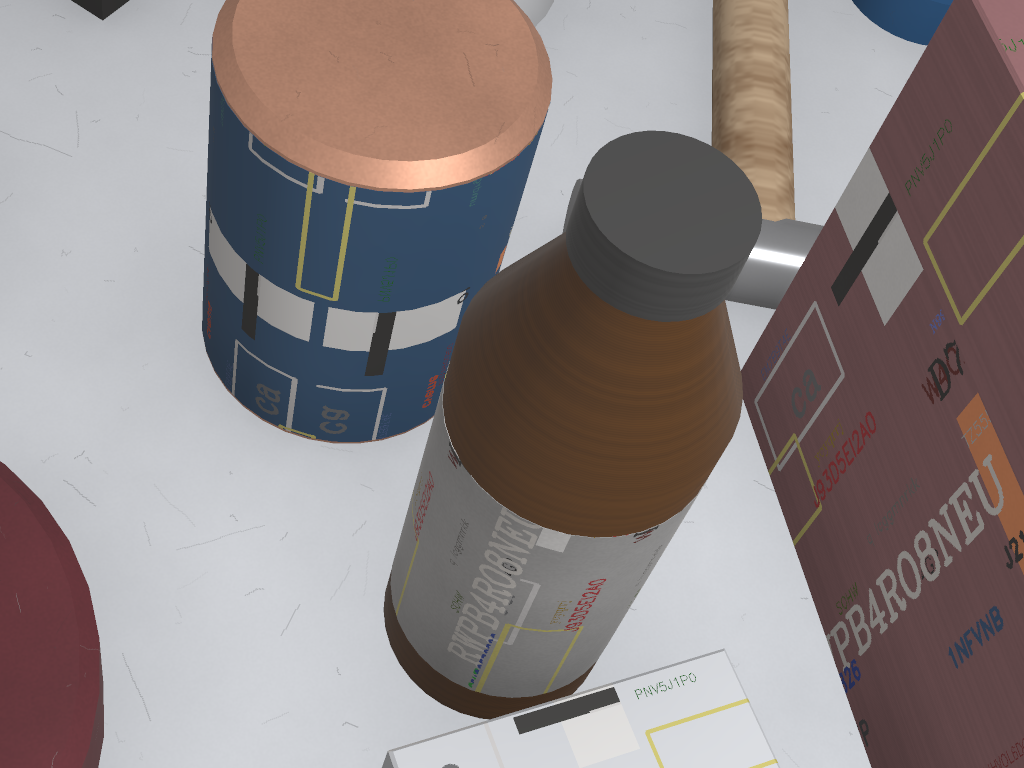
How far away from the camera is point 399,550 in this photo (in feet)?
1.13

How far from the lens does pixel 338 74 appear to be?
314mm

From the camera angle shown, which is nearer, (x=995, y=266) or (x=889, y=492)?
(x=995, y=266)

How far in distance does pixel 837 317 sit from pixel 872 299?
1.8 centimetres

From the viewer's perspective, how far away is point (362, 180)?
0.30 meters

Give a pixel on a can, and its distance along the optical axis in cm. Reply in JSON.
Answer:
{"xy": [360, 199], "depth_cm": 30.8}

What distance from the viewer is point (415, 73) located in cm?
31.8

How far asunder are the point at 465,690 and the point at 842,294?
0.13 metres

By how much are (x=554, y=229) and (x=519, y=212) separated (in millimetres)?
12

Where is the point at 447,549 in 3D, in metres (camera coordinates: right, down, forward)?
(-0.013, 0.034, 0.308)

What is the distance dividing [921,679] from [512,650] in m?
0.10

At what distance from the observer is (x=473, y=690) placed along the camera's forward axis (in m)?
0.35

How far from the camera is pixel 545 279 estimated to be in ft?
0.85

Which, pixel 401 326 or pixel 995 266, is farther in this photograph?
pixel 401 326

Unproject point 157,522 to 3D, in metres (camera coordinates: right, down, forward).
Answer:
(-0.088, 0.034, 0.371)

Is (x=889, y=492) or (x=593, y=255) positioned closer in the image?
(x=593, y=255)

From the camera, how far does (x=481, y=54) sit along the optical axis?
32.5 centimetres

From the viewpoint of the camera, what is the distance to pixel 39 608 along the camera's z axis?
31.7cm
